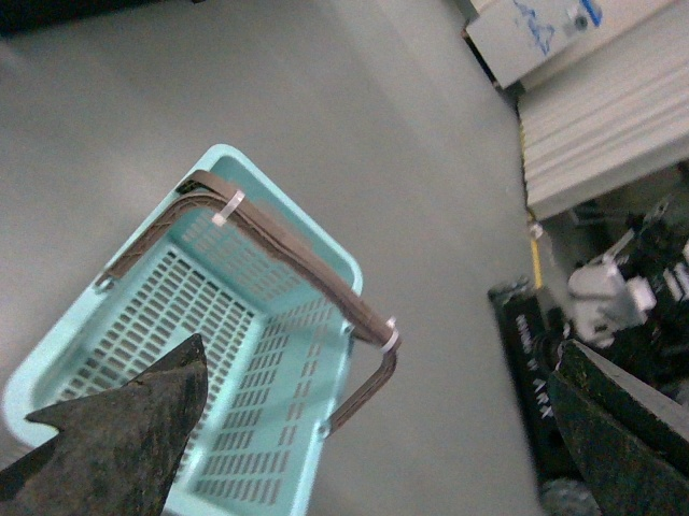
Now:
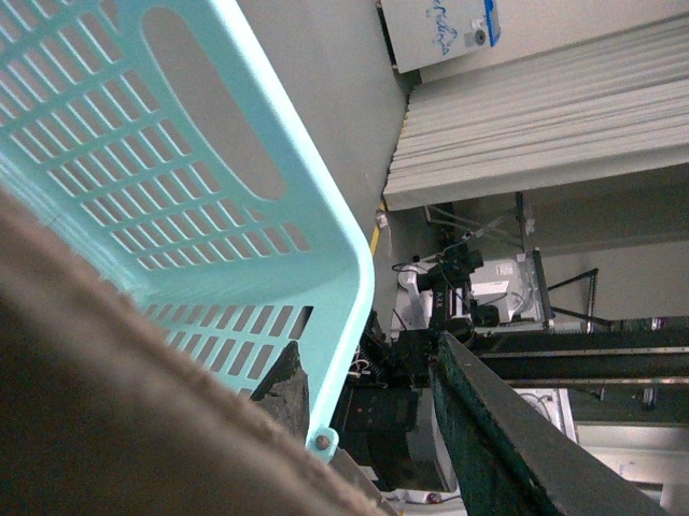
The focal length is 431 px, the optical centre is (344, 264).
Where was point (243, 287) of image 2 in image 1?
moved
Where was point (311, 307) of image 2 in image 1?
moved
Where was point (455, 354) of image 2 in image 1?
on the gripper
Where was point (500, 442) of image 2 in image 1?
on the gripper
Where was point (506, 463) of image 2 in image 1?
on the gripper
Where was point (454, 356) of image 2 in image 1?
on the gripper
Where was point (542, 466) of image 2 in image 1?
on the gripper
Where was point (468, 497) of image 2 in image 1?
on the gripper
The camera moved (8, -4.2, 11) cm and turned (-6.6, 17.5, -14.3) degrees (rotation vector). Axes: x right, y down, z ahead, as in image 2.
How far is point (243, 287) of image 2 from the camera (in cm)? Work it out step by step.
Same point in image 1: it moved, so can't triangulate
Depth by eye ≈ 29.4 cm
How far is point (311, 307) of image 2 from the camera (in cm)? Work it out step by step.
Same point in image 1: it moved, so can't triangulate
Depth by eye ≈ 26.1 cm
